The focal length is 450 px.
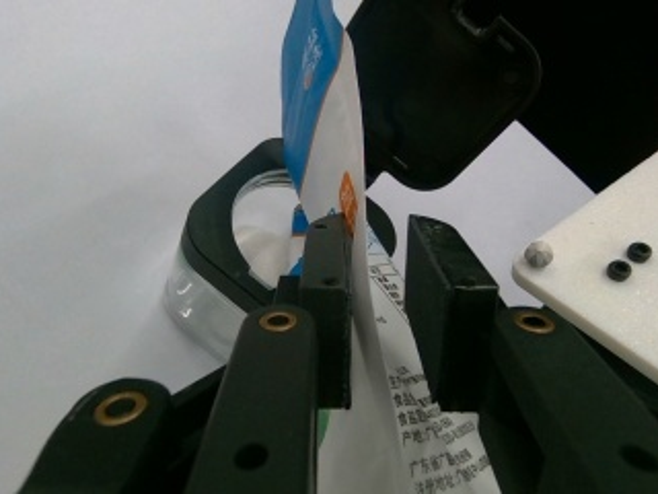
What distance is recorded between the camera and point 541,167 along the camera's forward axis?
43.0cm

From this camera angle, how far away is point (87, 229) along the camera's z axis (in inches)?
8.76

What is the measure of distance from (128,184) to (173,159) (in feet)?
0.102

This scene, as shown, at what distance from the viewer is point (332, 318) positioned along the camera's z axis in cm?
7.8

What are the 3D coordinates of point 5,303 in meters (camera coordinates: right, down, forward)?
(-0.140, 0.024, 0.193)

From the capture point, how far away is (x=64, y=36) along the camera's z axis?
269 millimetres

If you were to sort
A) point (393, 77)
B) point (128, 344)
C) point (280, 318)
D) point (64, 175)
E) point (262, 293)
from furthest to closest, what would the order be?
point (64, 175) > point (128, 344) > point (393, 77) > point (262, 293) > point (280, 318)

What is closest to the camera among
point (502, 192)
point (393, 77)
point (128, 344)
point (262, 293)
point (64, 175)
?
point (262, 293)

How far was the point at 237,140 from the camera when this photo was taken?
28.7 cm

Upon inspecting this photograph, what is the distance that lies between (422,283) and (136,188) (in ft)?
0.654

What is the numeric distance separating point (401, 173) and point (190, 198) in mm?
125

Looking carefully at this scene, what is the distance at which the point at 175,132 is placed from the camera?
271mm

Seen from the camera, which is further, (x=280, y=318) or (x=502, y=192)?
(x=502, y=192)

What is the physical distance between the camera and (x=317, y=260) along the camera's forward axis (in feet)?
0.287

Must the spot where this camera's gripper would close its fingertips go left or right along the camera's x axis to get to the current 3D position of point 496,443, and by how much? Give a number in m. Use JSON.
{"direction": "right", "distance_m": 0.017}

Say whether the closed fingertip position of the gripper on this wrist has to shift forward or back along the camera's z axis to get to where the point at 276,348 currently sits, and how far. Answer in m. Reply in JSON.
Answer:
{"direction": "back", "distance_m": 0.045}

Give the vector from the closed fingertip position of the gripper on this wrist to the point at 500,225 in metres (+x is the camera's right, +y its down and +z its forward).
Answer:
(0.129, -0.020, 0.251)

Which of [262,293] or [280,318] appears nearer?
[280,318]

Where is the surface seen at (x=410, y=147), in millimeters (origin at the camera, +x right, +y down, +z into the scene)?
(35, -43, 191)

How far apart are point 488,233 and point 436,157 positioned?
183 mm

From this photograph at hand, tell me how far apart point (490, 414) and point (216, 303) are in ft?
0.428

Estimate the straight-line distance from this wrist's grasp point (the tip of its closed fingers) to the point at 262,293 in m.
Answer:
0.060

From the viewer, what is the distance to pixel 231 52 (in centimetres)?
32.1

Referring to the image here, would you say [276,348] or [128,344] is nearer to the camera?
[276,348]

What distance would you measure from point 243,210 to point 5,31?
0.648 ft

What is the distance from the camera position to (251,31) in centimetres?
34.1

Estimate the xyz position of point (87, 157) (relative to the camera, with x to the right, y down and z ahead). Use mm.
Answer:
(-130, -48, 239)
